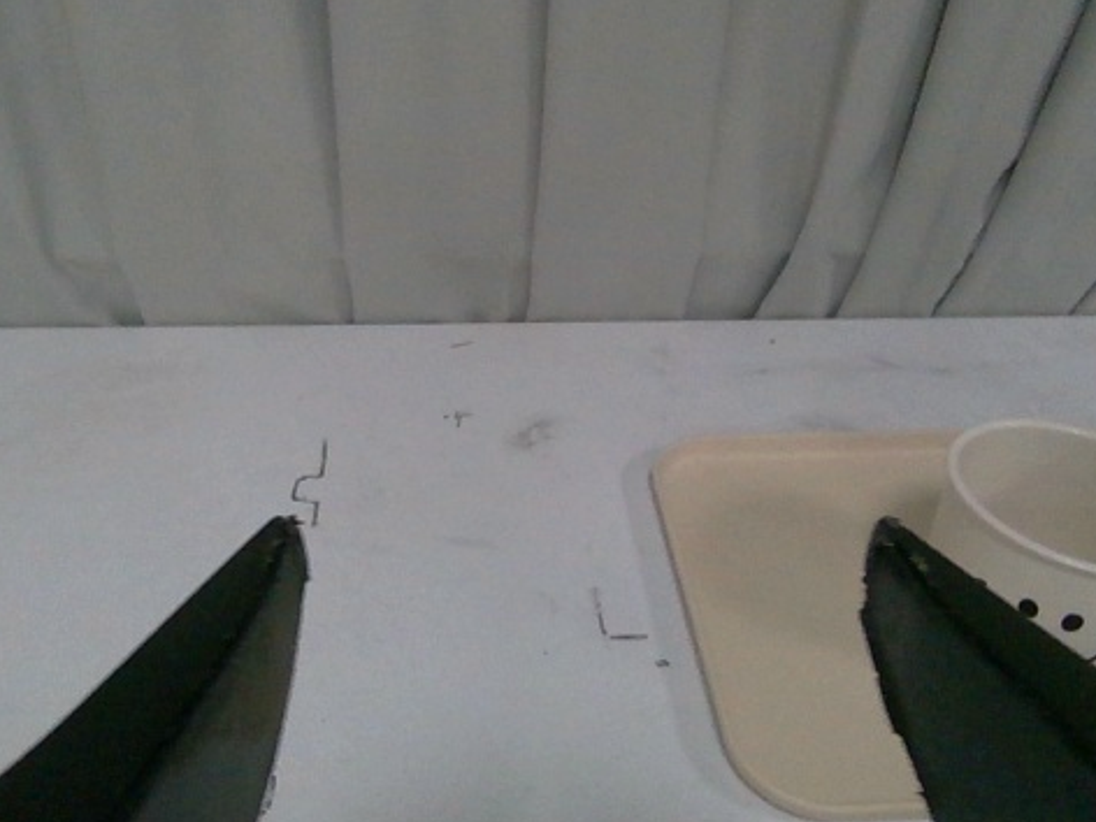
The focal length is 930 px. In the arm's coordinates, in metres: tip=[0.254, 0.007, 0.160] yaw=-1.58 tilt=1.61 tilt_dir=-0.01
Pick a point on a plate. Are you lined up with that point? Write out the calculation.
Plate: at (772, 560)
Where the gripper would land if lowered vertically: below the picture
Error right in the picture ≈ 0.138 m
Error up in the picture ≈ 0.262 m
Picture right, in the arm's axes = (cos(yaw), sin(yaw)) = (cos(-1.58), sin(-1.58)) = (-0.009, -1.000)
Picture up, in the arm's axes = (-sin(yaw), cos(yaw)) = (1.000, -0.009)
Move = error right × picture right + error up × picture up = 0.138 × (-0.009, -1.000) + 0.262 × (1.000, -0.009) = (0.261, -0.140) m
Target = tip + move = (0.254, 0.007) + (0.261, -0.140) = (0.515, -0.133) m
Length of the move = √(0.261² + (-0.140)²) = 0.296 m
Lined up (within 0.02 m)? 0.296 ≥ 0.02, so no
